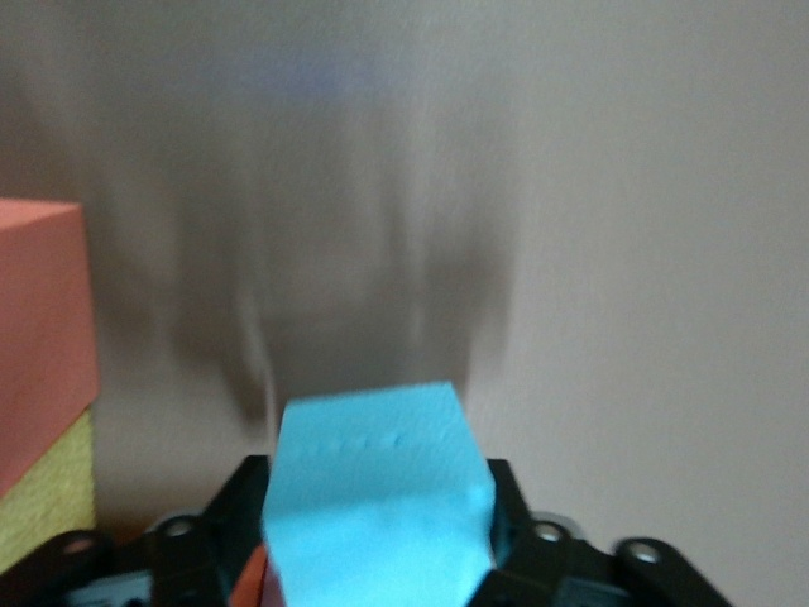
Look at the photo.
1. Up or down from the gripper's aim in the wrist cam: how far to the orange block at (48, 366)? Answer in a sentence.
The gripper's vertical error to the orange block at (48, 366), expressed in its own frame, is 5.0 centimetres up.
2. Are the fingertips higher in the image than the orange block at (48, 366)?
No.
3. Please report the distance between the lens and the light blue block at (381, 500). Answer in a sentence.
Along the camera's viewing axis, the light blue block at (381, 500) is 12.2 centimetres out.
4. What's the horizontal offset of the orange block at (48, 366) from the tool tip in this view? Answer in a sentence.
I need to move sideways to line up with the orange block at (48, 366), and the move is 8.6 centimetres to the left.
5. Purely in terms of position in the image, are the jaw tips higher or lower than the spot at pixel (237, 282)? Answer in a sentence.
The jaw tips are lower in the image.
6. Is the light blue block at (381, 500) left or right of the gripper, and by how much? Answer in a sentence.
Laterally, the light blue block at (381, 500) lies away from the gripper tips by 0.4 centimetres to the right.
